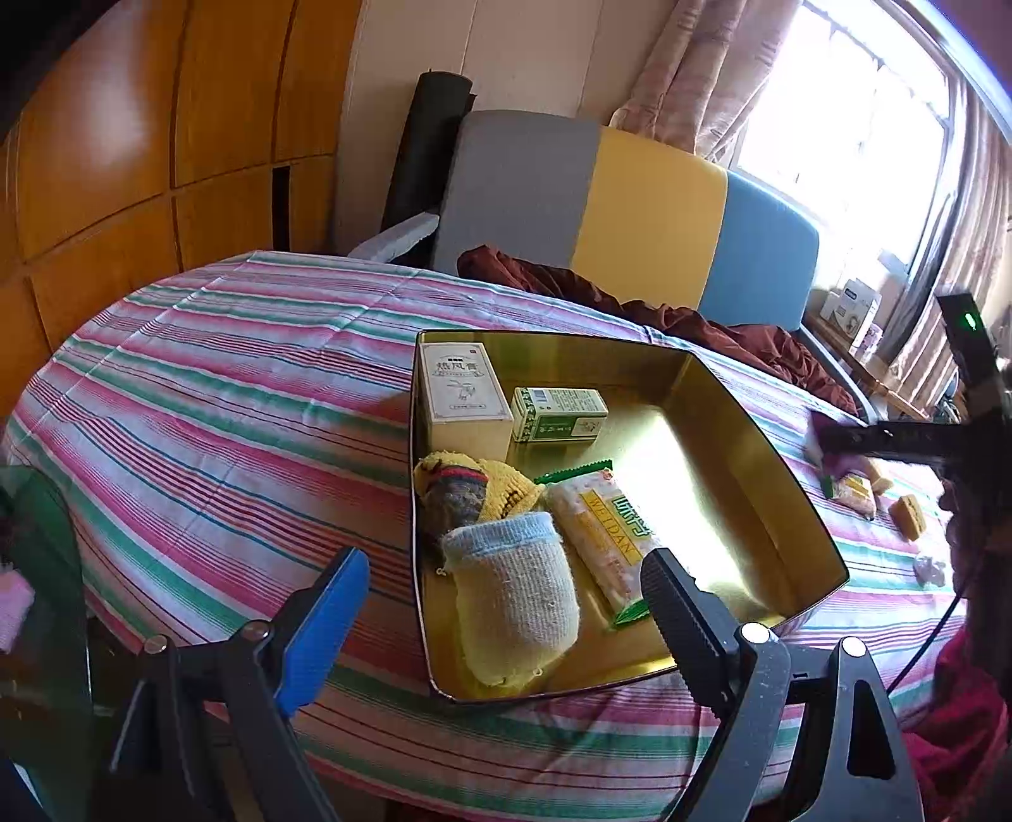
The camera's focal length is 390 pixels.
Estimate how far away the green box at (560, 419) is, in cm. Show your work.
Real size ≈ 4.3 cm
Edge pixels: (560, 387), (560, 442)
Size in the image = 442 - 387 = 55 px
Depth = focal length · real size / size in the image = 390 · 4.3 / 55 = 30.5 cm
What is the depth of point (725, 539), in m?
0.259
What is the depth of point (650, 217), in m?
0.849
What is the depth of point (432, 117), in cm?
82.4
